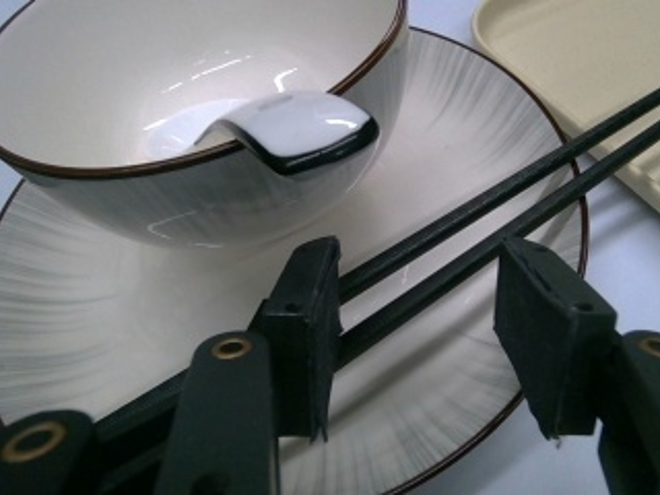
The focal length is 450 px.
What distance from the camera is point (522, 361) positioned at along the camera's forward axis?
8.3 cm

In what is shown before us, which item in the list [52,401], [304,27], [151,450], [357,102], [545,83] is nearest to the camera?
[151,450]

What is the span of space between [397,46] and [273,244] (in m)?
0.081

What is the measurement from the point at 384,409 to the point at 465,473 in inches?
1.06

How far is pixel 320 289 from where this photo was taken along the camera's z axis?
0.080m

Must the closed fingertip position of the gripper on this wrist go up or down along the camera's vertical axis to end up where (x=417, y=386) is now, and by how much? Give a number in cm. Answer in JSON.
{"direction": "down", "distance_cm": 3.1}

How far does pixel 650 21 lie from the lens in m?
0.194

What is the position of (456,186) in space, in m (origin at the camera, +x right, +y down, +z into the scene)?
(0.046, -0.022, 0.158)

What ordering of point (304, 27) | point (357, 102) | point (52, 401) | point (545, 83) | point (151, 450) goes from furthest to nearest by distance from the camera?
point (545, 83)
point (304, 27)
point (52, 401)
point (357, 102)
point (151, 450)

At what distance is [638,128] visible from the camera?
0.529 ft

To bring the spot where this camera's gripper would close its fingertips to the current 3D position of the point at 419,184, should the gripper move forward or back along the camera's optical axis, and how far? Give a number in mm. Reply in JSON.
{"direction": "forward", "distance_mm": 51}

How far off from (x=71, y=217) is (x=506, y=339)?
151 mm

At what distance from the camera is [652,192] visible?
0.138 meters

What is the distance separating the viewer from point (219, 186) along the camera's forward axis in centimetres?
9.8

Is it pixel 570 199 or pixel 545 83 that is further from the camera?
pixel 545 83

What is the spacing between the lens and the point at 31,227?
6.18 inches

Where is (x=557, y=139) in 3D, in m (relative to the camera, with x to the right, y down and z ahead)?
(0.071, -0.034, 0.132)

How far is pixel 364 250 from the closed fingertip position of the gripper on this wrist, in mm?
42

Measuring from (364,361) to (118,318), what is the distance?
8.3 cm

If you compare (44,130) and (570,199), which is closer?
(570,199)

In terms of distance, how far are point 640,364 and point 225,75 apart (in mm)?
159

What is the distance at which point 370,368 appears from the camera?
0.427 ft

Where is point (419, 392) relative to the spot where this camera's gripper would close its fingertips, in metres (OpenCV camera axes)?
(0.004, 0.032, 0.007)

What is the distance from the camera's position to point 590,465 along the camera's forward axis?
110 millimetres

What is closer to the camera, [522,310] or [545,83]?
[522,310]

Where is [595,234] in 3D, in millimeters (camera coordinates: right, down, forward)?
(90, -5, 144)

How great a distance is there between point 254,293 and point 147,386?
0.136 ft
